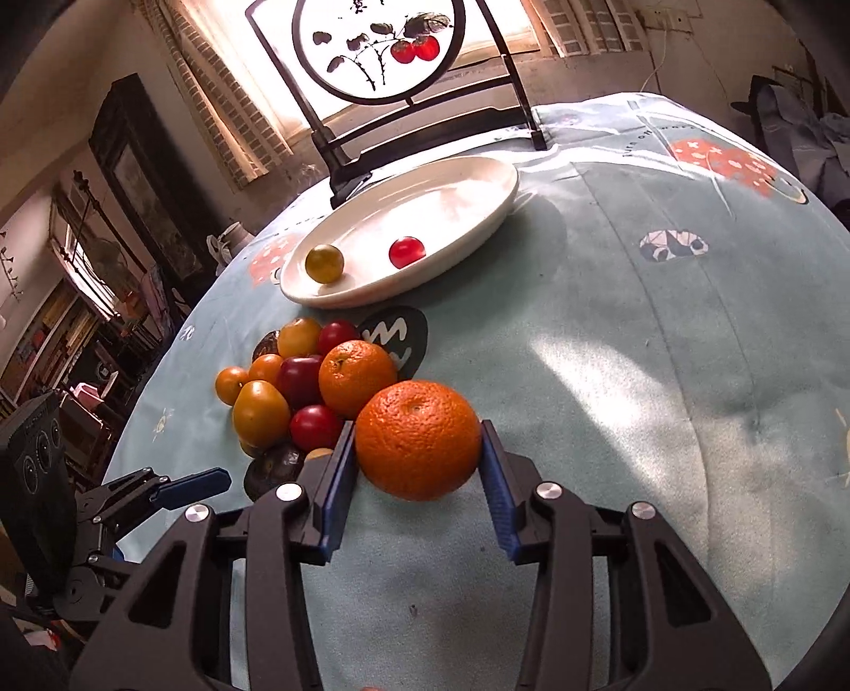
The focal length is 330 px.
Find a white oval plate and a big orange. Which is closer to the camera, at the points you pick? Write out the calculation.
White oval plate: at (450, 202), depth ≈ 32.1 cm
Big orange: at (417, 432), depth ≈ 9.6 cm
Comparison: 9.6 < 32.1
Closer to the camera: big orange
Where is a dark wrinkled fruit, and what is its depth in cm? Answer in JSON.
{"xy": [279, 466], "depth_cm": 16.1}
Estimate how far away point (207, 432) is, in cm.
25.1
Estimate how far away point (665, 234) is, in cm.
16.5
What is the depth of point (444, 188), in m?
0.351
